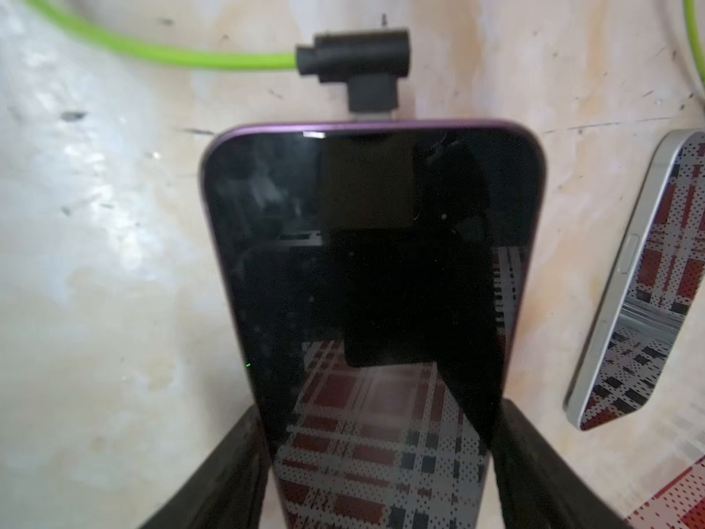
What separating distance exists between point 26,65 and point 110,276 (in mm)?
41

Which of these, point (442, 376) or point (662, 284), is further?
point (662, 284)

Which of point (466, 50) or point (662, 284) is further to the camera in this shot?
point (662, 284)

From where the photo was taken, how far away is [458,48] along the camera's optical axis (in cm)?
8.1

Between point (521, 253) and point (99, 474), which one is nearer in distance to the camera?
point (521, 253)

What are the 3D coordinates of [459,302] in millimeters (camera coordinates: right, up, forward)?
(26, -9, 71)

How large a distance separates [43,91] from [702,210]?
0.771 feet

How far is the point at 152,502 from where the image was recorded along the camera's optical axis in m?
0.102

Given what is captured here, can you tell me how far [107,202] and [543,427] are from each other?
216 mm

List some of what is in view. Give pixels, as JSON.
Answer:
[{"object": "purple-edged phone", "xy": [362, 275]}]

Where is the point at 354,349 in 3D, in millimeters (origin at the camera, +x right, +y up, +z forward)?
(1, -21, 80)

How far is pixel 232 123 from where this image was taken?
0.073 meters

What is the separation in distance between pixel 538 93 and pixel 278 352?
0.111 meters

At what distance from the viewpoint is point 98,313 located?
7.9cm

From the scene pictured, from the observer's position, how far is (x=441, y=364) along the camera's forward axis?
3.15 inches

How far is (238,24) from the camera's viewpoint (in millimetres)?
67

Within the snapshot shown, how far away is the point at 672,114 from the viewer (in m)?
0.112

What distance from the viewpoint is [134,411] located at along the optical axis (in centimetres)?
9.0
